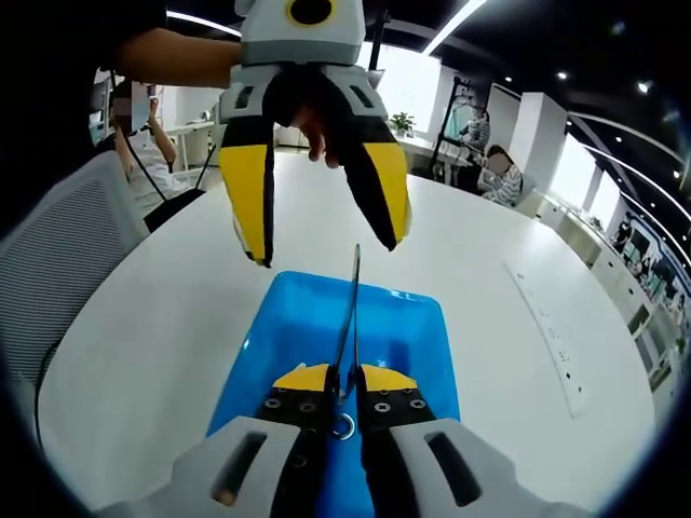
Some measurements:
Question: Is the spot at pixel 511,223 or is the spot at pixel 520,200 the farther one from the camera?
[A] the spot at pixel 520,200
[B] the spot at pixel 511,223
Answer: A

Question: How far back from the lens is the spot at pixel 211,331?
[A] 16.3 cm
[B] 9.3 cm
[C] 5.3 cm
[D] 28.5 cm
Answer: A

Question: distance camera the spot at pixel 188,245
[A] 24.3 cm
[B] 71.9 cm
[C] 41.8 cm
Answer: A

Question: I'd like the distance from the camera to the spot at pixel 356,427.
[A] 22.6 cm
[B] 12.4 cm
[C] 41.2 cm
Answer: B

Question: The spot at pixel 188,245 from the spot at pixel 211,331, distance?
[A] 28.2 cm
[B] 14.5 cm
[C] 7.5 cm
[D] 3.9 cm
Answer: B

Question: From the camera, how far is the spot at pixel 433,339?
[A] 31.5 cm
[B] 14.7 cm
Answer: B

Question: Tell me the distance from the viewpoint to the spot at pixel 496,99.
[A] 156.9 cm
[B] 423.7 cm
[C] 257.9 cm
[D] 95.5 cm
Answer: C

